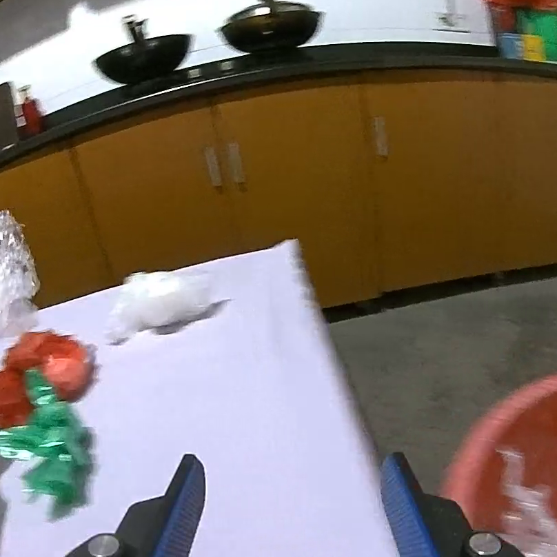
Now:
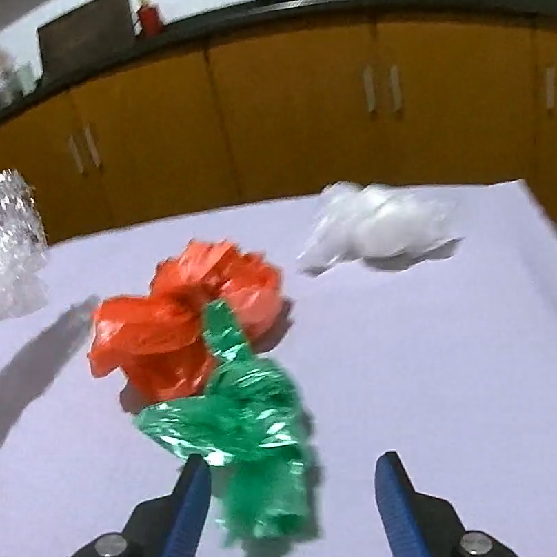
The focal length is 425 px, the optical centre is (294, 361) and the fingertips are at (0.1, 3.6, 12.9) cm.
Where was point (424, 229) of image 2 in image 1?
[188, 299]
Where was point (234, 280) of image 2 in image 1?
[51, 355]
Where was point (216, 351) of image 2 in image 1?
[36, 400]
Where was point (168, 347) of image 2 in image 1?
[11, 401]
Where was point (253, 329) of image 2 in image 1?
[65, 386]
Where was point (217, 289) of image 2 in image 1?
[40, 361]
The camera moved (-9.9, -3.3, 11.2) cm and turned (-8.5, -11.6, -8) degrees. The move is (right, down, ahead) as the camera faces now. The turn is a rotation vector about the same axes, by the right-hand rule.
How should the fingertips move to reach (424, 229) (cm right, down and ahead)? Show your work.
In image 1: (188, 299)
Lens distortion: too large to triangulate
Depth ≈ 27.6 cm
Right of the camera ≈ 9.1 cm
Down from the camera ≈ -9.2 cm
Offset = (right, down, depth) − fingertips = (9.1, -9.2, 27.6) − (0.1, 3.6, 12.9) = (9.0, -12.8, 14.7) cm
Is that point where the fingertips would close? no
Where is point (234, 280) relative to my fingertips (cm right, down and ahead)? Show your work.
In image 1: (51, 355)
Lens distortion: too large to triangulate
Depth ≈ 23.5 cm
Right of the camera = (x − centre x) × depth ÷ focal length = (234 − 294) × 23.5 ÷ 425 = -3.3 cm
Down from the camera = (y − centre y) × depth ÷ focal length = (280 − 361) × 23.5 ÷ 425 = -4.5 cm
Offset = (right, down, depth) − fingertips = (-3.3, -4.5, 23.5) − (0.1, 3.6, 12.9) = (-3.4, -8.1, 10.6) cm
Is that point where the fingertips would close? no
